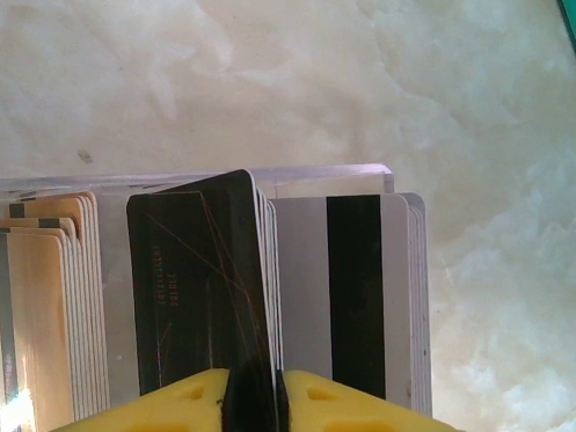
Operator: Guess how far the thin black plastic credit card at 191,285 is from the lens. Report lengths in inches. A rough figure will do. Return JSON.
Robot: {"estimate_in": 4}
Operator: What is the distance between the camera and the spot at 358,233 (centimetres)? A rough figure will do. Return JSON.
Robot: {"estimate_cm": 10}
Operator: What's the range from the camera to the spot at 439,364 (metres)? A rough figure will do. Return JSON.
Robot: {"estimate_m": 0.20}
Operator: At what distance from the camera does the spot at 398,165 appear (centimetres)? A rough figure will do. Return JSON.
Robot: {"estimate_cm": 19}
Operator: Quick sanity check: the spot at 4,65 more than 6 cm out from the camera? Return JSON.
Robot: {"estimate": true}
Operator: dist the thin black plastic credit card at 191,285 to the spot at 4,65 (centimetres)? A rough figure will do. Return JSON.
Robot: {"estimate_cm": 10}
